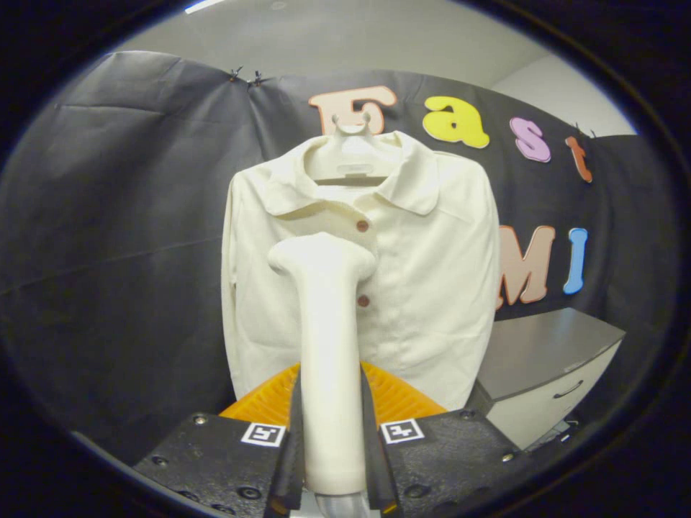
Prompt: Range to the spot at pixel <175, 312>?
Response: roughly 47.8 centimetres

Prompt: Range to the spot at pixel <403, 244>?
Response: roughly 26.4 centimetres

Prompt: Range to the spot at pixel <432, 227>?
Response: roughly 26.7 centimetres

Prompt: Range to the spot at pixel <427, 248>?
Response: roughly 26.5 centimetres

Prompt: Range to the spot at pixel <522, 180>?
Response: roughly 59.4 centimetres

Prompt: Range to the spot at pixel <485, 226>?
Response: roughly 27.0 centimetres

